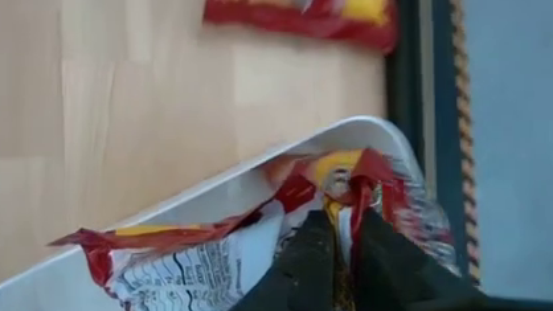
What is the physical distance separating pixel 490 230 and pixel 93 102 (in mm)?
1371

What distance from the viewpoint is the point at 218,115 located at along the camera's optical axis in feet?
0.834

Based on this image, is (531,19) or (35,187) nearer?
(35,187)

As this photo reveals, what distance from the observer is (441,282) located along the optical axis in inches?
2.64

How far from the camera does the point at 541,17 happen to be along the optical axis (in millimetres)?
1394

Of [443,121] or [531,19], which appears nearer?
[443,121]

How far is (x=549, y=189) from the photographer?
1396mm

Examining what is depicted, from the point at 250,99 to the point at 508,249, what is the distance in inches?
54.08

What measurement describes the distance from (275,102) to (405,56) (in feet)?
0.290

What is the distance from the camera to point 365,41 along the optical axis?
0.870ft

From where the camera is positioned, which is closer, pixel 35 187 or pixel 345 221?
pixel 345 221

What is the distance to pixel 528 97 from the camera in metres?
1.374

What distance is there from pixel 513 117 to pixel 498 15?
0.329m

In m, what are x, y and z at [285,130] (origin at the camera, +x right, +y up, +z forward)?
(0.006, 0.015, 0.265)

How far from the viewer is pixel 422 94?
273 mm

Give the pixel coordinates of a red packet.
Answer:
(259, 237)

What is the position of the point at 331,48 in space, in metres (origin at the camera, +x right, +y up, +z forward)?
(0.035, 0.068, 0.275)

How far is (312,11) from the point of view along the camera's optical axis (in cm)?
24.1
